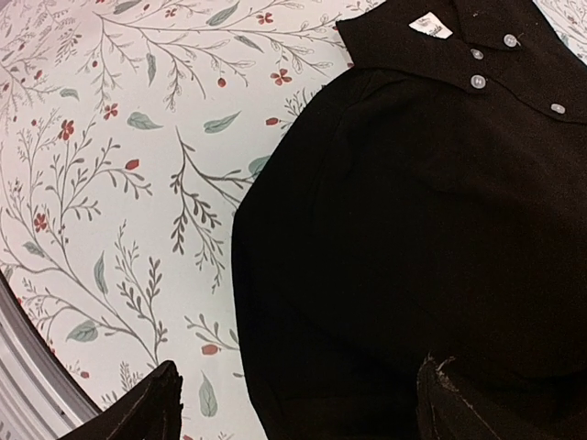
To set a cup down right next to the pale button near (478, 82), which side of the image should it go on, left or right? right
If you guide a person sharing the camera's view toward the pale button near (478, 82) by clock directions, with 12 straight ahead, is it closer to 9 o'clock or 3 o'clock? 3 o'clock
